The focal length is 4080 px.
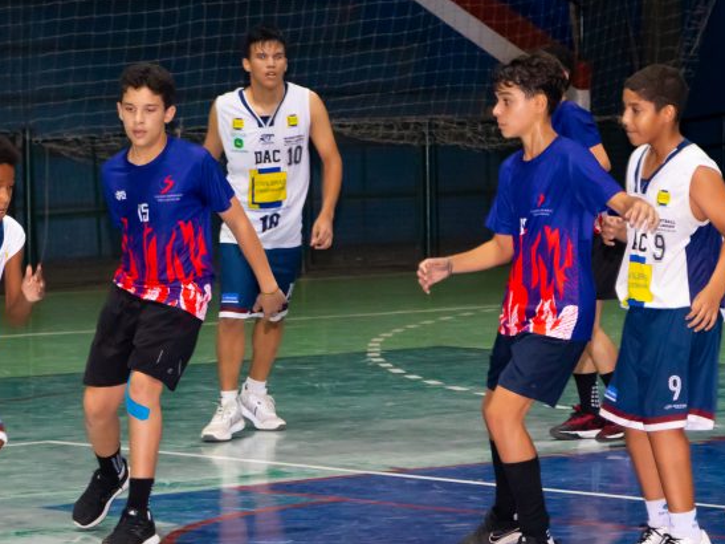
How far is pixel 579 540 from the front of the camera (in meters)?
15.7

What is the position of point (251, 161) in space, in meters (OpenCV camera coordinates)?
(-0.61, -0.61, 22.46)

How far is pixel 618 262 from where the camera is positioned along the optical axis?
2088cm

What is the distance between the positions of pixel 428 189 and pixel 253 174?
77.5 feet

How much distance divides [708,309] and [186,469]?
5955 mm

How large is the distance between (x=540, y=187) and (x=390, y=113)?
119 ft

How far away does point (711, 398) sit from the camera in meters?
14.9

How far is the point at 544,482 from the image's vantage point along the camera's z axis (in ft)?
60.7

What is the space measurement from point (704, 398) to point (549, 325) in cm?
87

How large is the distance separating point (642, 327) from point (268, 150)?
800 cm

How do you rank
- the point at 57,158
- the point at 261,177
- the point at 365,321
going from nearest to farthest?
the point at 261,177, the point at 365,321, the point at 57,158

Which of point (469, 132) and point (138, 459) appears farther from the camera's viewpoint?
point (469, 132)

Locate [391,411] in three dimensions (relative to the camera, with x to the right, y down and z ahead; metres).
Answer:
(0.17, 0.81, 23.56)

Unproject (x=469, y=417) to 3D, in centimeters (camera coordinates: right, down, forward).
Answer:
(60, 82, 2297)

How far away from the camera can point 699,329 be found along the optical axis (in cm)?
1429

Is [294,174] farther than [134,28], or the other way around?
[134,28]

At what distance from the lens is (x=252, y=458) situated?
2023 centimetres

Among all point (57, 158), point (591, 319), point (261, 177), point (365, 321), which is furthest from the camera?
point (57, 158)

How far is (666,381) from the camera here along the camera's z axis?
1444cm

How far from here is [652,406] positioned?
569 inches

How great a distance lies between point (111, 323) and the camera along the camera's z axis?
16.4m

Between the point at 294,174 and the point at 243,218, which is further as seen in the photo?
the point at 294,174

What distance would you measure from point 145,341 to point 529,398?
2240mm
